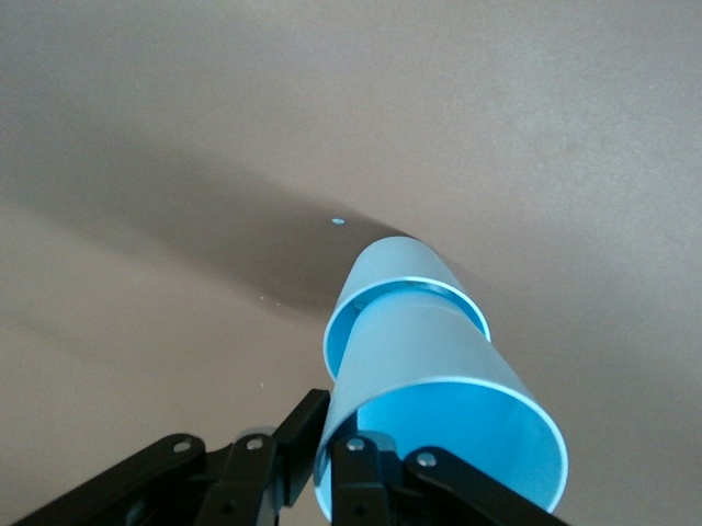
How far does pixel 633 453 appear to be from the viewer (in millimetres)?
314

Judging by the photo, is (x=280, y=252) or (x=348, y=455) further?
(x=280, y=252)

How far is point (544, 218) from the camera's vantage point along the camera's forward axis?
24.8 centimetres

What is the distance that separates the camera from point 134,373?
0.31 m

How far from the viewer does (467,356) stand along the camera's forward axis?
0.438 feet

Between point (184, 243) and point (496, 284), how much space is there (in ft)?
0.64

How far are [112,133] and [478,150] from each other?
8.13 inches

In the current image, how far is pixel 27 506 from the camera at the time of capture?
0.37 meters

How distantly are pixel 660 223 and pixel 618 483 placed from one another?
0.21 metres

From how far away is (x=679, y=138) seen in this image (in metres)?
0.23

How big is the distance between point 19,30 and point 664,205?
0.36 m

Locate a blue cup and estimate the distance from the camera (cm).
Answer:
(439,429), 18.5 cm

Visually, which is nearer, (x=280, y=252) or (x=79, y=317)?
(x=280, y=252)

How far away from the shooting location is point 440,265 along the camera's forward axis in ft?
0.74

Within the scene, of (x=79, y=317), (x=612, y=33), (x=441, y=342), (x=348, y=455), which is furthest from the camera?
(x=79, y=317)

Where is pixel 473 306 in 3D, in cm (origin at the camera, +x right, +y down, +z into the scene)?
(5.5, 1.8, 19.6)

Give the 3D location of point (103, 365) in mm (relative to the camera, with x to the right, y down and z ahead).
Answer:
(-181, 71, 304)

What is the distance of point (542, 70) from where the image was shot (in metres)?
0.22
